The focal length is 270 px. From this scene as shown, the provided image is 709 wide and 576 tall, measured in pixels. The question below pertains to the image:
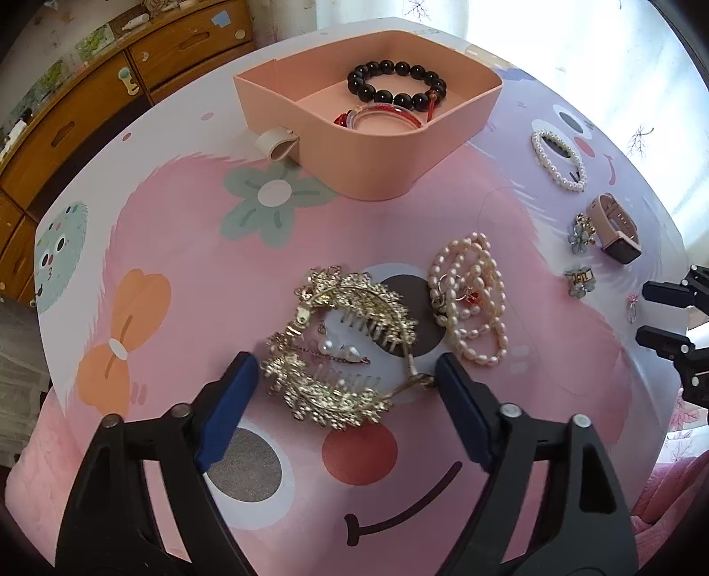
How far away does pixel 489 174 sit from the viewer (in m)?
0.17

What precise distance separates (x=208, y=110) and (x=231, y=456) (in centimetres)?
27.3

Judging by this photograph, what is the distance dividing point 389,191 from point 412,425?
0.12m

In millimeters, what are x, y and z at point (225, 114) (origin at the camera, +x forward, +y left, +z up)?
(192, 109, 146)

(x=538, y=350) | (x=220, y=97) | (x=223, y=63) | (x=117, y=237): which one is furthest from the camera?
(x=223, y=63)

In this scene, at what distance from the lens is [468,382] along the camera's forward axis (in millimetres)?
89

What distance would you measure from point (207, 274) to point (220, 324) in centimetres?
3.0

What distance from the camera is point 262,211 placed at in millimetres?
152

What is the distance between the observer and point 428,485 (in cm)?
9.9

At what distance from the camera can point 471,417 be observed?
0.07 meters

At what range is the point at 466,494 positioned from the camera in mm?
96

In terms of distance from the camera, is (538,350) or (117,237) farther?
(117,237)

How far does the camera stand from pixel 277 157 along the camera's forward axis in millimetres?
140

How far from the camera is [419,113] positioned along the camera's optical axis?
185 millimetres

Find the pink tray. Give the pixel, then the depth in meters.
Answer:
(399, 177), 0.139 meters

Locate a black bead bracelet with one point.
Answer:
[397,84]

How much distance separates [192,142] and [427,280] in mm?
211

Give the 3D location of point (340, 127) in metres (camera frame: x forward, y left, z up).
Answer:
(0.110, 0.004, 0.068)

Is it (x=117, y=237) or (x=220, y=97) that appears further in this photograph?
(x=220, y=97)
